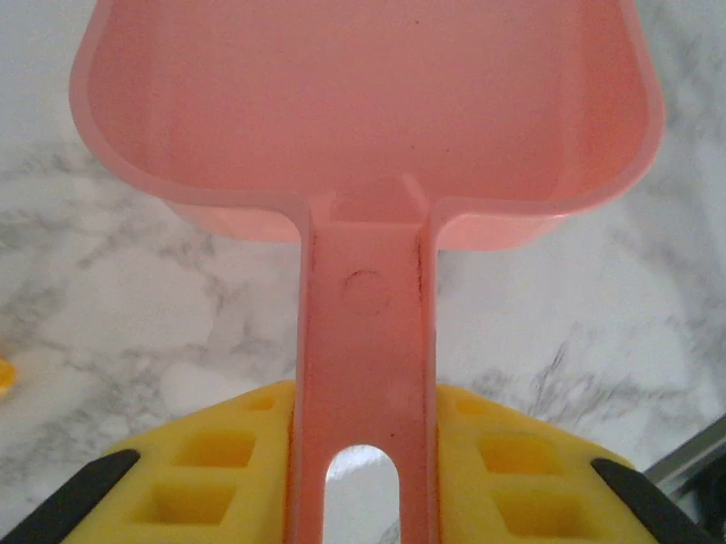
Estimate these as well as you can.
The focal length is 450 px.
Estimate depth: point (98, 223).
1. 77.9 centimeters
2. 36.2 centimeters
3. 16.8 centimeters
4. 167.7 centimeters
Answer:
3
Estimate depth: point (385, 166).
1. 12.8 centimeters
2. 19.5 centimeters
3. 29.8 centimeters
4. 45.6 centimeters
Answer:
1
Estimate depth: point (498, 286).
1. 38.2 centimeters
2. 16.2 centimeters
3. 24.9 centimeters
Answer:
3
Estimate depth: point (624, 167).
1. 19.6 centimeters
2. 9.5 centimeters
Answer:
2
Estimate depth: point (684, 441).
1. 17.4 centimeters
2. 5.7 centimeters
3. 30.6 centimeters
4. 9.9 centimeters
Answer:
3
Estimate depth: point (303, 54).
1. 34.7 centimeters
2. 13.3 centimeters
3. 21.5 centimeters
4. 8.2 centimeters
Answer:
2
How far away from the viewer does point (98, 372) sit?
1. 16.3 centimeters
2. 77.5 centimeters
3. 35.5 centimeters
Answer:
1
